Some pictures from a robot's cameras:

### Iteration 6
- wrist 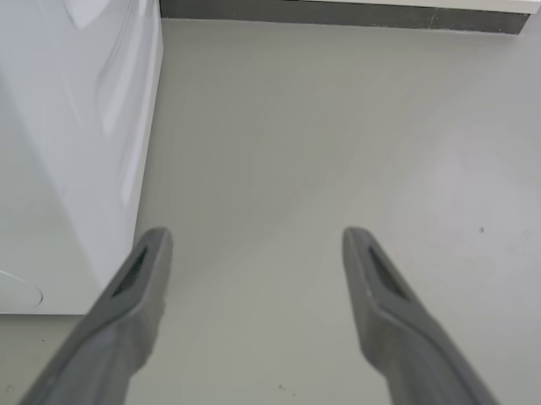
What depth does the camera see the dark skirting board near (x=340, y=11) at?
82.7 centimeters
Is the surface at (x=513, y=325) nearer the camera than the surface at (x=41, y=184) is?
No
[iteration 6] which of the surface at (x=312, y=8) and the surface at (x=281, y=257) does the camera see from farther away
The surface at (x=312, y=8)
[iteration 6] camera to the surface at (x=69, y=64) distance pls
27.4 centimeters

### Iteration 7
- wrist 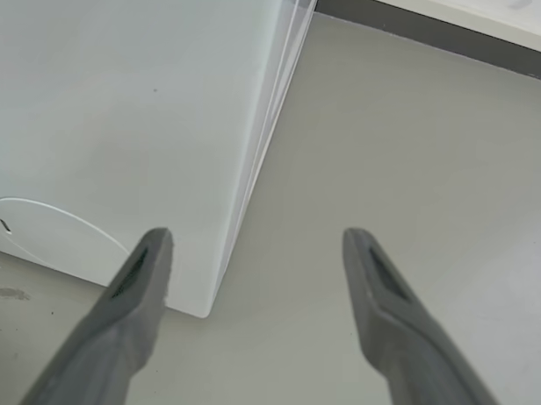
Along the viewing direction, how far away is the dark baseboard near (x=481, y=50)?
75.3 centimeters
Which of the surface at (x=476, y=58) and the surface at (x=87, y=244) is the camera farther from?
The surface at (x=476, y=58)
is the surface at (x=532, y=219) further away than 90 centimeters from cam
No

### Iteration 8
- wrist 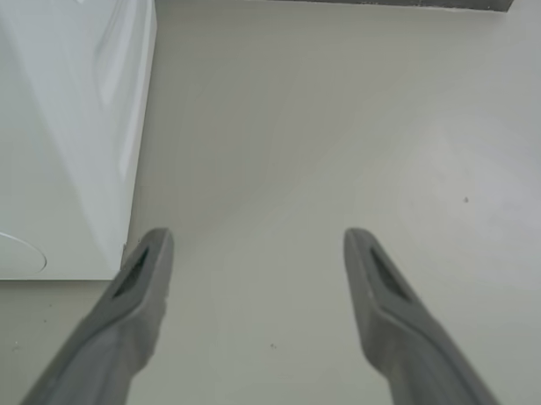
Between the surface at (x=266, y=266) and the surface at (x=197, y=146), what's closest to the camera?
The surface at (x=266, y=266)

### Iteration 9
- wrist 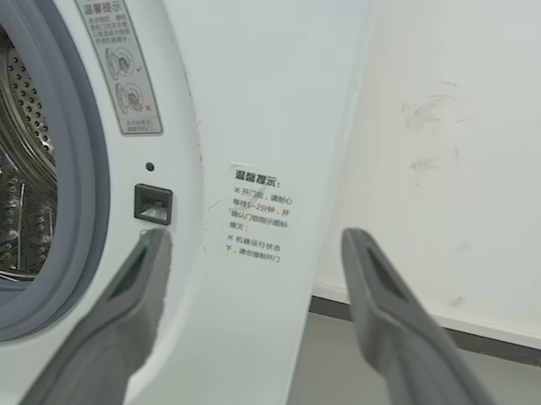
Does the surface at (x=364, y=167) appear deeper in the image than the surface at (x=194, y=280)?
Yes
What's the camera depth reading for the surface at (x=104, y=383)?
7.0 centimeters
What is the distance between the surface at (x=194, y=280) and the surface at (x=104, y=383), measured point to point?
18.0 centimeters
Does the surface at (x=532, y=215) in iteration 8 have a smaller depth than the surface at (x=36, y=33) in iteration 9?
No
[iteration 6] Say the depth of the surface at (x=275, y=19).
83.4 centimeters
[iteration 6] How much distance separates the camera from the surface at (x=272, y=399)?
41.4 centimeters
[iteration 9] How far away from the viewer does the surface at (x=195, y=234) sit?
24.4 centimeters
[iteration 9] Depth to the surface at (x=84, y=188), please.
25.7 centimeters
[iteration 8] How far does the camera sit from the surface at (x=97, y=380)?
6.9 centimeters
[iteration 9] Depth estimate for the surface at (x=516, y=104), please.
74.6 centimeters
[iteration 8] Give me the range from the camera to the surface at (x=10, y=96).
23.5 centimeters
